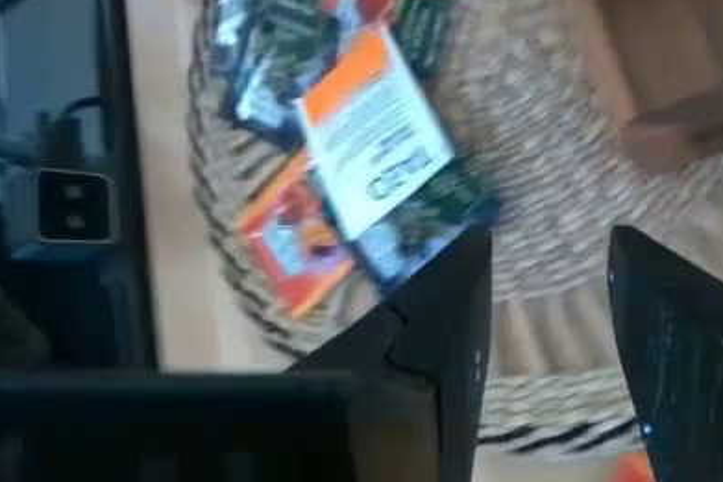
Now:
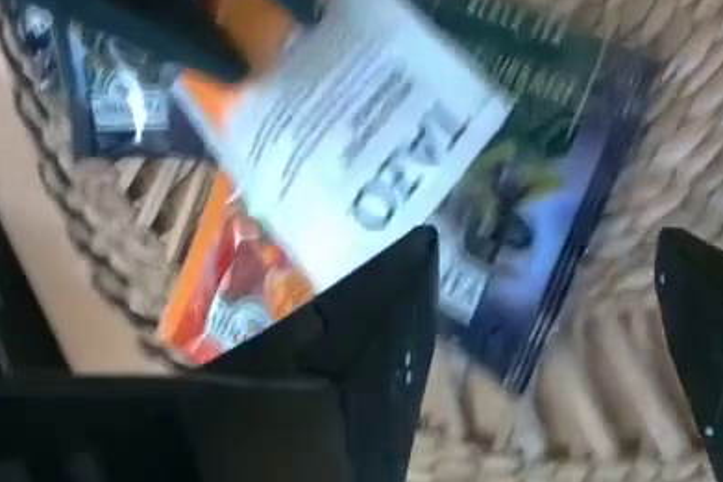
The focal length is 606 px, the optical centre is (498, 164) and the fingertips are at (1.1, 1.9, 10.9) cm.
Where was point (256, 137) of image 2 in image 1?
[331, 138]
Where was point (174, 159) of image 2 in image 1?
[273, 143]
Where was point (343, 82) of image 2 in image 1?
[382, 121]
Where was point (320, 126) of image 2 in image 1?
[365, 141]
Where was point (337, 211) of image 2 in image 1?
[361, 186]
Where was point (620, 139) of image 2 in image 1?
[484, 225]
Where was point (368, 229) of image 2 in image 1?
[373, 199]
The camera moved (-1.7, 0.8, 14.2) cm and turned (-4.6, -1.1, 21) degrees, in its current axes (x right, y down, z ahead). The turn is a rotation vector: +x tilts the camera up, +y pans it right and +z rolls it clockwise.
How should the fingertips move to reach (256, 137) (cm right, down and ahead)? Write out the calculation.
Match in image 1: (331, 138)
Lens distortion: small
Corrected for the turn = (331, 138) rotated by (4.6, 1.1, -21) degrees = (336, 150)
Disparity in x = 336 - 256 = 80 px
Pixels from centre = 336 - 498 = -162 px
Depth = (focal length × move right - pixels from centre × move ahead) / disparity = (606 × (-1.7) - (-162) × 14.2) / 80 = (-1030.2 - (-2300.4)) / 80 = 1270.2 / 80 = 15.9 cm
Right of the camera = (x - centre x) × depth / focal length = (256 - 498) × 15.9 / 606 = -6.3 cm
Down from the camera = (y - centre y) × depth / focal length = (137 - 164) × 15.9 / 606 = -0.7 cm
From the fingertips = (right, down, depth) - fingertips = (-6.3, -0.7, 15.9) - (1.1, 1.9, 10.9) = (-7.4, -2.6, 5.0) cm
If I closed now, would that point be between the fingertips? no
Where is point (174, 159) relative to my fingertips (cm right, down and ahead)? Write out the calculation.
Match in image 1: (273, 143)
Lens distortion: small
Corrected for the turn = (273, 143) rotated by (4.6, 1.1, -21) degrees = (284, 175)
Disparity in x = 284 - 174 = 110 px
Pixels from centre = 284 - 498 = -214 px
Depth = (focal length × move right - pixels from centre × move ahead) / disparity = (606 × (-1.7) - (-214) × 14.2) / 110 = (-1030.2 - (-3038.8)) / 110 = 2008.6 / 110 = 18.3 cm
Right of the camera = (x - centre x) × depth / focal length = (174 - 498) × 18.3 / 606 = -9.8 cm
Down from the camera = (y - centre y) × depth / focal length = (159 - 164) × 18.3 / 606 = -0.2 cm
From the fingertips = (right, down, depth) - fingertips = (-9.8, -0.2, 18.3) - (1.1, 1.9, 10.9) = (-10.9, -2.1, 7.4) cm
If I closed now, would that point be between the fingertips? no
